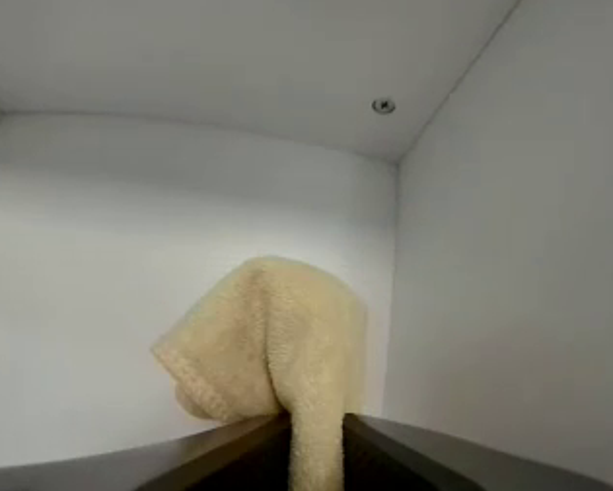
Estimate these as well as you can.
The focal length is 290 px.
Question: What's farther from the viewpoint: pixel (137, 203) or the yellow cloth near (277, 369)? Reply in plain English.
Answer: I think pixel (137, 203).

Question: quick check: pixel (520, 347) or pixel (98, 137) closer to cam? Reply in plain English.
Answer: Pixel (520, 347) is nearer.

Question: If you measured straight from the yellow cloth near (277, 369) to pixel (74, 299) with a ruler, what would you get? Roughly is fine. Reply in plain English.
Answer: roughly 16 cm

